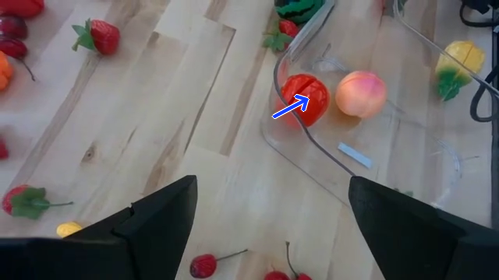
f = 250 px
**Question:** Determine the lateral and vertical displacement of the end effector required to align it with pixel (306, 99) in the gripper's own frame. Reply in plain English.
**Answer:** Needs 4.1 centimeters to the right and 1.2 centimeters up to point at pixel (306, 99).

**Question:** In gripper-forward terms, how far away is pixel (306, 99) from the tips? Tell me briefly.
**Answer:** 14.3 centimeters forward.

